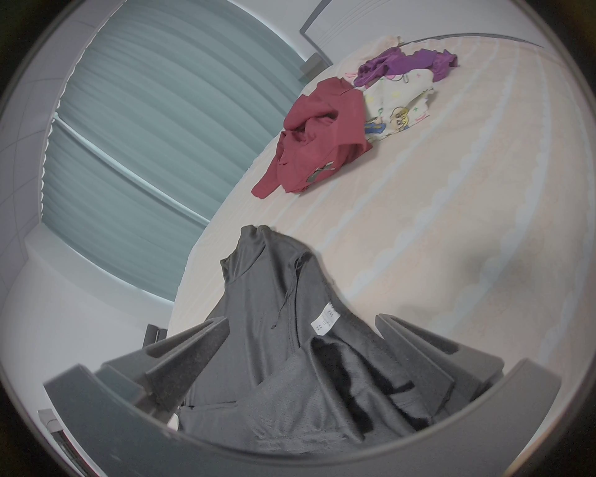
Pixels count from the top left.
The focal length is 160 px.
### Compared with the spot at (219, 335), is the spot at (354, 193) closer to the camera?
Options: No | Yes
No

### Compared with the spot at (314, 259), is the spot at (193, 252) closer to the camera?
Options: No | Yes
No

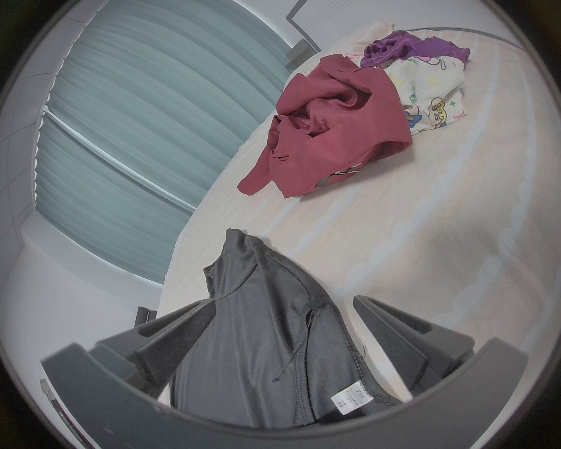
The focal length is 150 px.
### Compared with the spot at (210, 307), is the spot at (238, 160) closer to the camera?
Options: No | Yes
No

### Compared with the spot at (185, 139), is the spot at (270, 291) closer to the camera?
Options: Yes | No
Yes

